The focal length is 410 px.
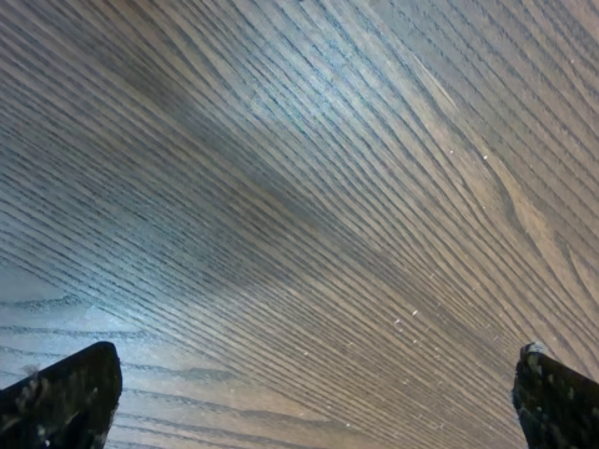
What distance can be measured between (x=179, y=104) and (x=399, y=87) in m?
0.088

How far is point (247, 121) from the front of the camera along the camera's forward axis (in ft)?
0.518

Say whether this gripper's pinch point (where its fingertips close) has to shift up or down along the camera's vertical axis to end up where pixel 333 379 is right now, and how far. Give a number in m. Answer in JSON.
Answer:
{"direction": "down", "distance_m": 0.050}

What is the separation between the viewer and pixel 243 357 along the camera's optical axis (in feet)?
0.654

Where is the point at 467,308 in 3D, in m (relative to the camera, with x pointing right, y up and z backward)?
(0.094, -0.047, -0.222)

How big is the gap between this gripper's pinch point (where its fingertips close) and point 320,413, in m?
0.149

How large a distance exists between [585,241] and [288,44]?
0.201 metres

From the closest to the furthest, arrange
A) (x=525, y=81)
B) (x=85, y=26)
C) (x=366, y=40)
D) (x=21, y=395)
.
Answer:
(x=21, y=395), (x=85, y=26), (x=366, y=40), (x=525, y=81)

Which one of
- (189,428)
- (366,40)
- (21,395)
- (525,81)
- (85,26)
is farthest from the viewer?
(189,428)

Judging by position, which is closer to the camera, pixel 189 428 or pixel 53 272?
pixel 53 272

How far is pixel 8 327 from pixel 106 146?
0.085m

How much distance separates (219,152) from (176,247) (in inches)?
1.71

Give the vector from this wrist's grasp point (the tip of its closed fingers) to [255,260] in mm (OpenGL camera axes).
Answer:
(-24, 18, -86)

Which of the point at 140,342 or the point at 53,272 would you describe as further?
the point at 140,342

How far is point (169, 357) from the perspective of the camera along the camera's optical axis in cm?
18.9

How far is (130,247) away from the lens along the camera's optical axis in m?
0.166

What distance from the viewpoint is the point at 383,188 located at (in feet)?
0.597

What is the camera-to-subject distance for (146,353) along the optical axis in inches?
7.33

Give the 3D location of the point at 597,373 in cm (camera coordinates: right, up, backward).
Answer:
(21.4, -10.8, -27.7)

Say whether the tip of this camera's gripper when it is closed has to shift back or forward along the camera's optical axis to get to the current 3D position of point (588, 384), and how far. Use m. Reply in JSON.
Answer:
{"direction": "back", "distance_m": 0.024}

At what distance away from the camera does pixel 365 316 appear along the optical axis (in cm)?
20.7

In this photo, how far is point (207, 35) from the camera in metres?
0.144

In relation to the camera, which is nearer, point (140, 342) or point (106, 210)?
point (106, 210)

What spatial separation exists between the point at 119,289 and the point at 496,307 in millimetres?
197

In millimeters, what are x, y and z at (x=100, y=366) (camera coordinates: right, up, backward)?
(-43, -31, -89)

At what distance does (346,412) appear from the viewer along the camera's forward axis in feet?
0.754

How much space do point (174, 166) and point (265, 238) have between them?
0.048 metres
